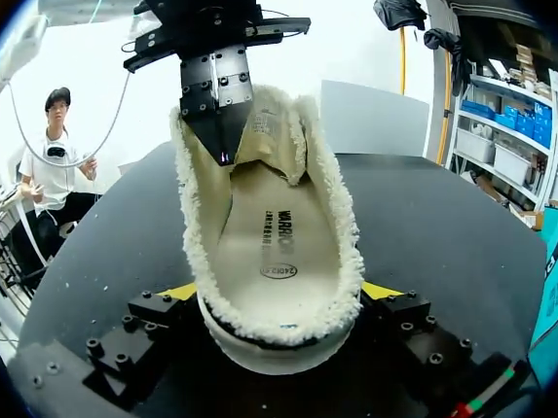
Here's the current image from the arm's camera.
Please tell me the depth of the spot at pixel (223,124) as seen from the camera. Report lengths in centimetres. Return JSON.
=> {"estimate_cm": 10.8}
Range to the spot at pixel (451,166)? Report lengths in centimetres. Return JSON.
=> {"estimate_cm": 154.6}
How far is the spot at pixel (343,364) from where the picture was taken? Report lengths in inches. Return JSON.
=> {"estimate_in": 2.8}
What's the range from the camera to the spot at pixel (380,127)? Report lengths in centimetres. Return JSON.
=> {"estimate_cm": 35.8}
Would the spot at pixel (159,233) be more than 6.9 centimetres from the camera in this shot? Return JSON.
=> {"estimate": true}
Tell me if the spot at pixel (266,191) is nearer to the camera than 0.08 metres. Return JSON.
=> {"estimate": false}
